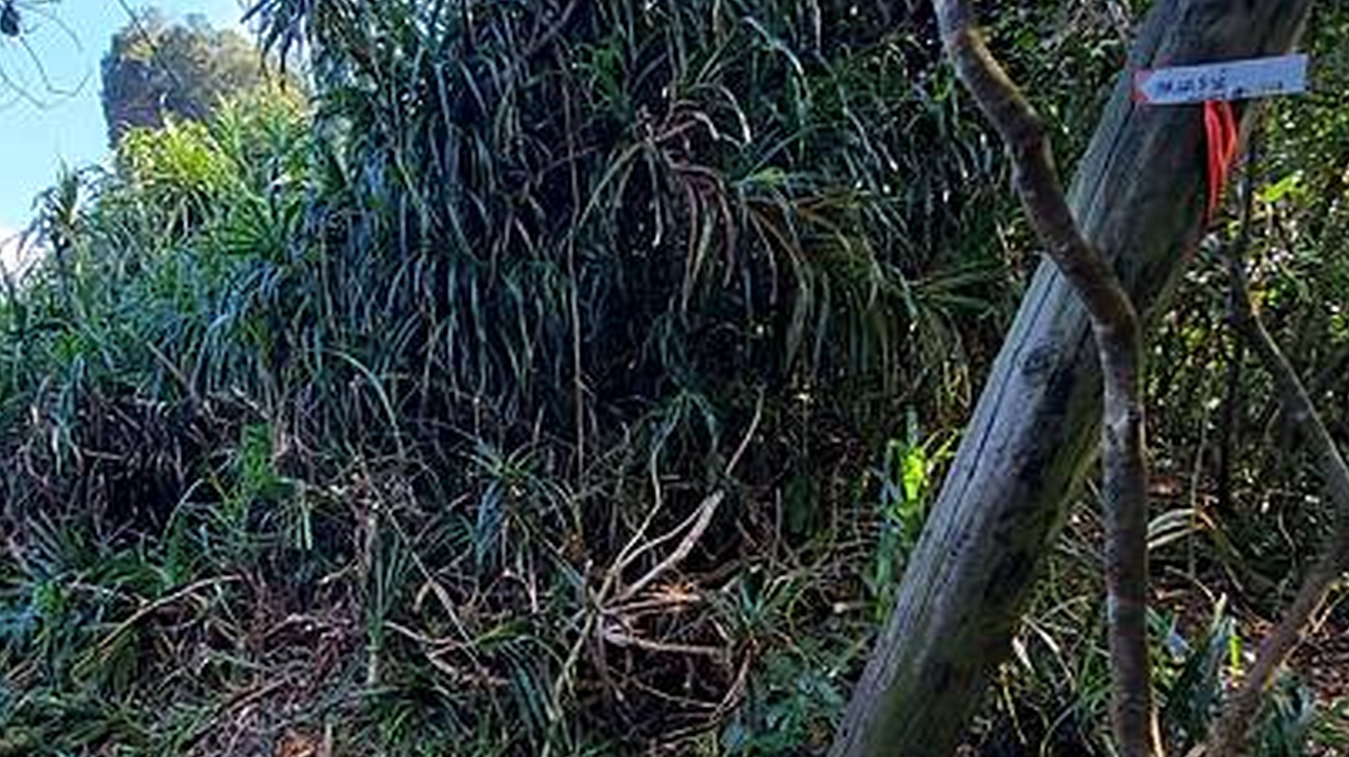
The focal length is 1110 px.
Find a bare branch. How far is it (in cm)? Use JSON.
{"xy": [1333, 484], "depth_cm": 104.8}
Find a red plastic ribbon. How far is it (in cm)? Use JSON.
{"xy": [1220, 152], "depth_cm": 94.0}
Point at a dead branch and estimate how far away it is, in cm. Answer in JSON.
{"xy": [1116, 373], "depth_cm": 92.8}
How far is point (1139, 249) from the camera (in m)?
0.995
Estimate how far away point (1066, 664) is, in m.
1.415
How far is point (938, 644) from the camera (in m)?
1.141
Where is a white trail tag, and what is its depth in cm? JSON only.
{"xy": [1223, 82], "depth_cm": 88.8}
